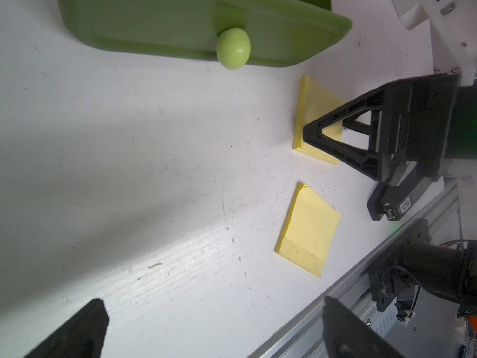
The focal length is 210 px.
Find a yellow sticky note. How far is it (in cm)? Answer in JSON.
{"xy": [312, 219], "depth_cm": 24.5}
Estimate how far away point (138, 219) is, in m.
0.154
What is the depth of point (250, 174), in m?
0.203
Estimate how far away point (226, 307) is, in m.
0.192
